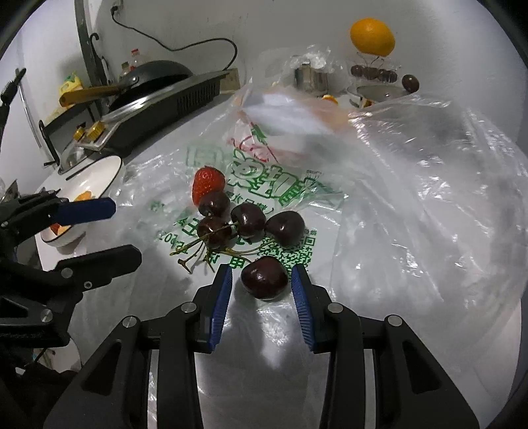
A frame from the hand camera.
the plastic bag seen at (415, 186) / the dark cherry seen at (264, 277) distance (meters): 0.105
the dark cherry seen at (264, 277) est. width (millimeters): 27
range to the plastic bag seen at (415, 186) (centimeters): 9.1
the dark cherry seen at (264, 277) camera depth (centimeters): 11.9
